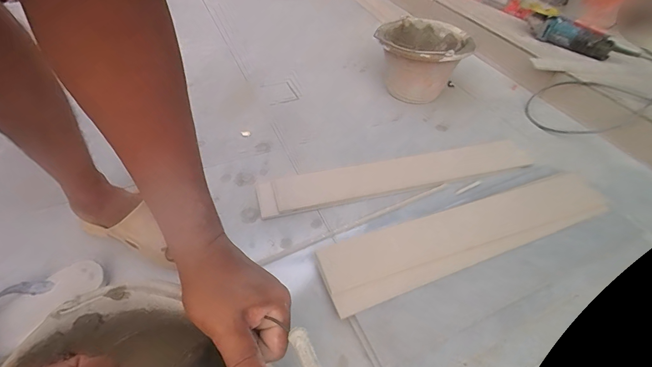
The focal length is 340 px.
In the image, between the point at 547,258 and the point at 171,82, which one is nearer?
the point at 171,82

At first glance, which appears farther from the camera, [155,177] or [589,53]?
[589,53]

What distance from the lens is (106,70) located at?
0.231m

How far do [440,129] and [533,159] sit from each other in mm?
230

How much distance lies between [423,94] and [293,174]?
0.443 m

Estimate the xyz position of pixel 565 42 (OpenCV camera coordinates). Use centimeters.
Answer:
(79.0, -46.7, 112.4)

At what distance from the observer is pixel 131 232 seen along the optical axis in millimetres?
551

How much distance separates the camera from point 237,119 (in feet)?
2.900

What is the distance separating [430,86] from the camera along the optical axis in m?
0.890

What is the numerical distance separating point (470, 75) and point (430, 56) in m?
0.423

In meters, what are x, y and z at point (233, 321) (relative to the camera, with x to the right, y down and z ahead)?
(-0.066, 0.098, 0.242)

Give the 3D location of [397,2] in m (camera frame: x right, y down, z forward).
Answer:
(0.321, -0.816, 1.534)

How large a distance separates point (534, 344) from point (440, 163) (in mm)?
407

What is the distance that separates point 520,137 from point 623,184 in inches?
9.69

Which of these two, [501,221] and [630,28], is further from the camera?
[630,28]

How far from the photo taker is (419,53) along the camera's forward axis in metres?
0.847

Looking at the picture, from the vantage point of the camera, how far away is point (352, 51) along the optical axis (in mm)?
1205

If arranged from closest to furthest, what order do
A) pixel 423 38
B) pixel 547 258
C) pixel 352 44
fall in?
pixel 547 258
pixel 423 38
pixel 352 44

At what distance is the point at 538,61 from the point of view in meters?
0.998

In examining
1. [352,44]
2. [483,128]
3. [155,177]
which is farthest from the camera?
[352,44]

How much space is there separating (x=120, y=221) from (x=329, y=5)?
140.0 cm

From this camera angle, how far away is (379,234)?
0.640m

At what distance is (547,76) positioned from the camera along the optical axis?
1.002m
